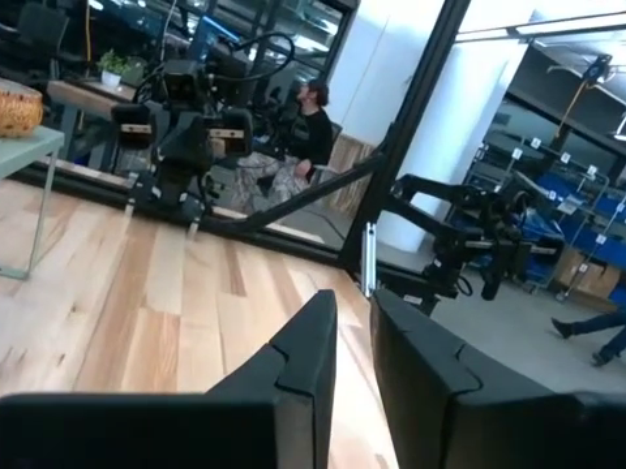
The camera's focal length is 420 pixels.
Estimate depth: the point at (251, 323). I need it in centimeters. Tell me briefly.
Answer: 53.5 centimetres.
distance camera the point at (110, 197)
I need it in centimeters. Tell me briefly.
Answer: Somewhere near 72.2 centimetres.
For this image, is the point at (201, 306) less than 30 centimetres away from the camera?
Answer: no
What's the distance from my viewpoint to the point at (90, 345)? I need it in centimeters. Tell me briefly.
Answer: Roughly 38.7 centimetres.
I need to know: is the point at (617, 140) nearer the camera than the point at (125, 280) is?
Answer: no
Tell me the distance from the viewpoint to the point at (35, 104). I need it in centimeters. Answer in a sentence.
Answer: It's about 34.4 centimetres away.
